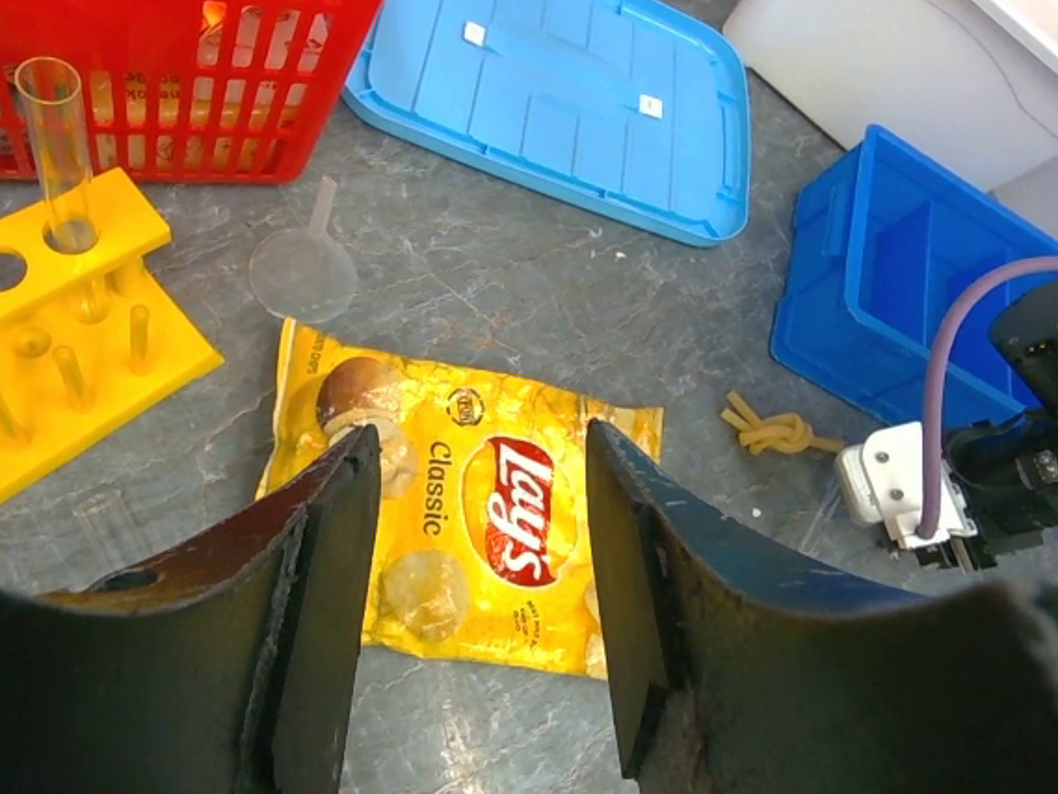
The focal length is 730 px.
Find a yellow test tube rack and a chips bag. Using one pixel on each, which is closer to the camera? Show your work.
Yellow test tube rack: pixel (36, 367), depth ≈ 35.5 cm
Chips bag: pixel (482, 560), depth ≈ 39.1 cm
Comparison: 35.5 < 39.1
Closer: yellow test tube rack
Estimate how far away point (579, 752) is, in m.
0.389
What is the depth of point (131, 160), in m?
0.396
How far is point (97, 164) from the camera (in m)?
0.391
